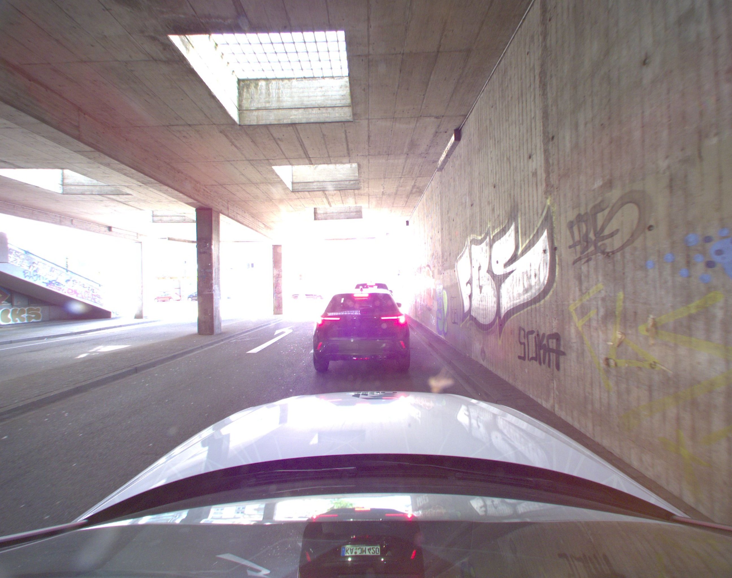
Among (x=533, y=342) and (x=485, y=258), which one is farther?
(x=485, y=258)

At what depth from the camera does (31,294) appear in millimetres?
13258

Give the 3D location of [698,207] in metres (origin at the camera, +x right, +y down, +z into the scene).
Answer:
(2.05, -0.50, 1.71)

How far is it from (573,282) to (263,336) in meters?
8.42

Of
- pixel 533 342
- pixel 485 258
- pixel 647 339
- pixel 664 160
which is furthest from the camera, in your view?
pixel 485 258

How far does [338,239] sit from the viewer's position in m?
18.0

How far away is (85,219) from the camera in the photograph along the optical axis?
12.5 m

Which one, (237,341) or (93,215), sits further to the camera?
(93,215)

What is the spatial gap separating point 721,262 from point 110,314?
73.3 feet

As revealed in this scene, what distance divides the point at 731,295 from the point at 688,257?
303 mm

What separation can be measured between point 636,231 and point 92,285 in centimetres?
2133

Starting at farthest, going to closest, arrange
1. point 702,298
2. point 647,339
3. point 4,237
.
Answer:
point 4,237 → point 647,339 → point 702,298

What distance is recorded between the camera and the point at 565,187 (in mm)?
2851

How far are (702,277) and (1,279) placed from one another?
2085cm

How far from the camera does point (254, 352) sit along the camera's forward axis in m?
6.70

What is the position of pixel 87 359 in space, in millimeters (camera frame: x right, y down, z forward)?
(-6087, 1520, 5881)

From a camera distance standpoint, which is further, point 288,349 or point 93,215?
point 93,215

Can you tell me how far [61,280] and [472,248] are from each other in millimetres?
18776

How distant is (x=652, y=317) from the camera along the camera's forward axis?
1995 mm

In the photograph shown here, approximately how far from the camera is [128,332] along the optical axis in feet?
35.1

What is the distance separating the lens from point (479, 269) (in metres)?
5.14

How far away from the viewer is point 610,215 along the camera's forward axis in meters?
2.32

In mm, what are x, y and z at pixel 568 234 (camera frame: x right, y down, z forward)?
(2030, -544, 2825)
